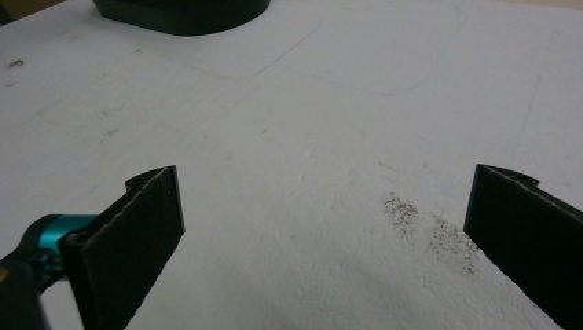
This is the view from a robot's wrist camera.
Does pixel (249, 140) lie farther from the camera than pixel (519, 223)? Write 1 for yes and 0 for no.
1
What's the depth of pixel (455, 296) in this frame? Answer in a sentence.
From the look of it, pixel (455, 296) is 0.129 m from the camera.
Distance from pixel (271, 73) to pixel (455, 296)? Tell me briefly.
The distance from pixel (455, 296) to pixel (271, 73) is 0.215 m.
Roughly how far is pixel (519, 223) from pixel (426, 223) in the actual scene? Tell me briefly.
The distance separating pixel (519, 223) and pixel (426, 223) is roughly 0.083 m.
